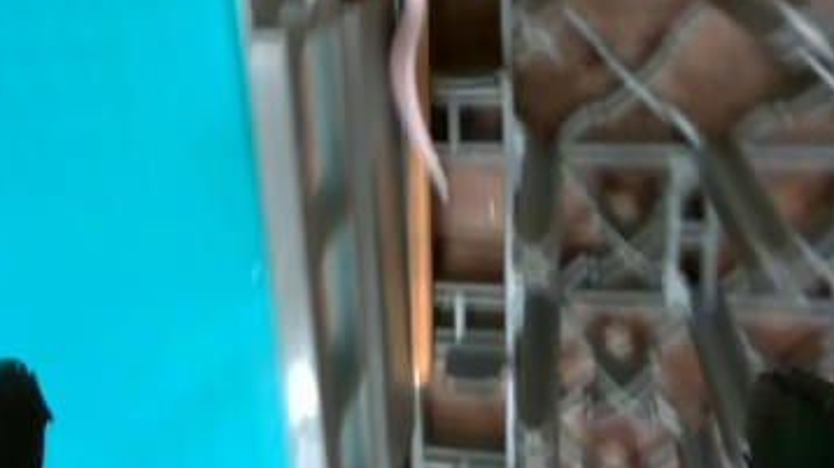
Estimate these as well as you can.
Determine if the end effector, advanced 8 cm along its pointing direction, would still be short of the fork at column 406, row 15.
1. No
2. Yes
2
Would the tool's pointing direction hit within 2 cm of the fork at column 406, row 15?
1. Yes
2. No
1
